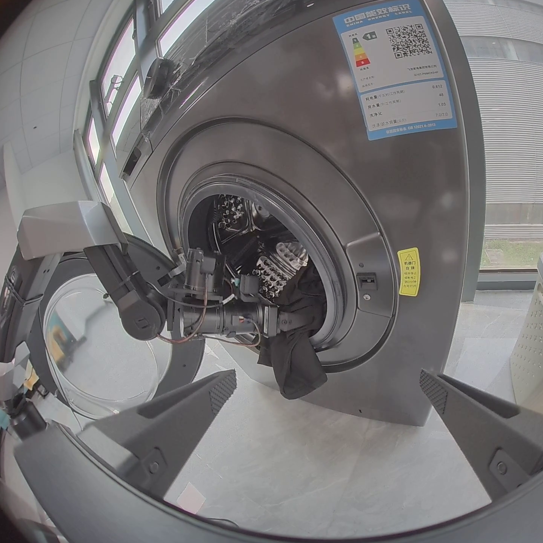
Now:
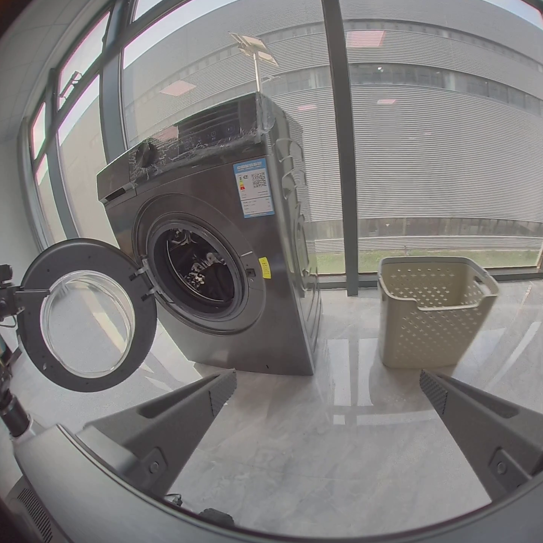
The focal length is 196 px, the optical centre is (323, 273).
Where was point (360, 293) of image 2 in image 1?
[476, 298]
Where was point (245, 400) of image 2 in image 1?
[322, 448]
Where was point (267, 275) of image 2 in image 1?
[411, 287]
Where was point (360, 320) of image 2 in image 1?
[482, 340]
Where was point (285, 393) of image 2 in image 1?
[381, 447]
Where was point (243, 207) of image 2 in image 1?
[365, 112]
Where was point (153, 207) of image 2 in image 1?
[176, 165]
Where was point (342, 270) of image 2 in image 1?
hidden
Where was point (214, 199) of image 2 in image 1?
[284, 106]
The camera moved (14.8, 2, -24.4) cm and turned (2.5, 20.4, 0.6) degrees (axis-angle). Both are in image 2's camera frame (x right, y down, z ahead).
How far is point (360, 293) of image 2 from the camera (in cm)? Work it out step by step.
Same point in image 1: (476, 298)
Lens distortion: too large to triangulate
Estimated depth ≈ 109.8 cm
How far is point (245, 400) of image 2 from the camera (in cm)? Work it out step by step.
Same point in image 1: (322, 448)
Lens distortion: too large to triangulate
Estimated depth ≈ 61.0 cm
